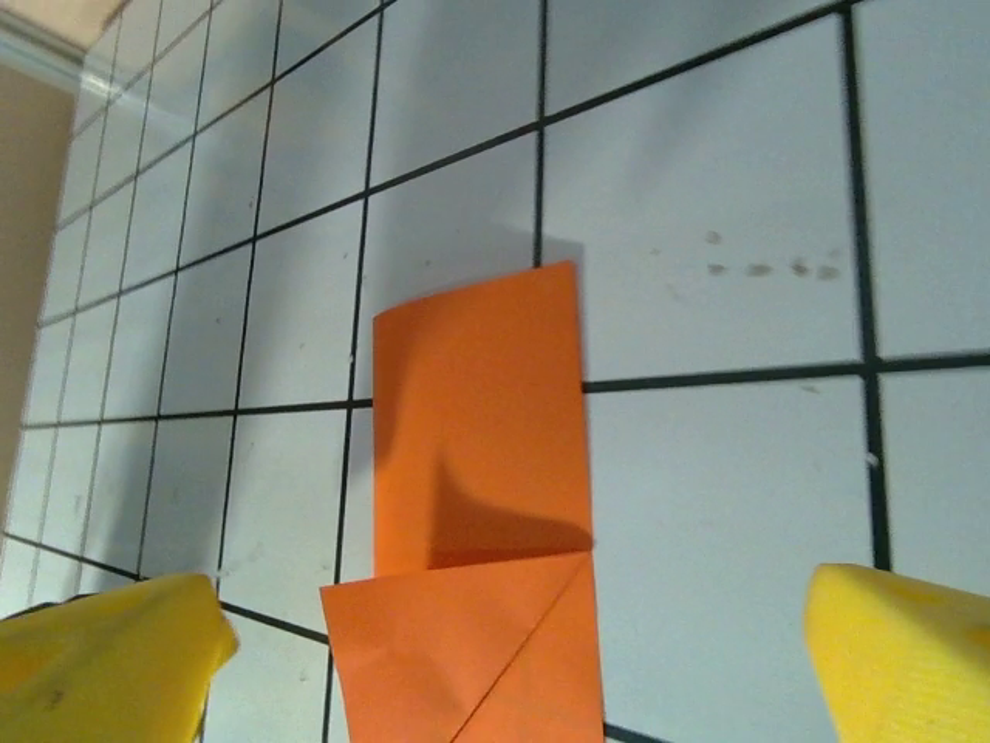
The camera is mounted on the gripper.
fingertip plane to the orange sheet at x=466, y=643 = 7.5 cm
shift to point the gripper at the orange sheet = 1.2 cm to the left and 9.8 cm down
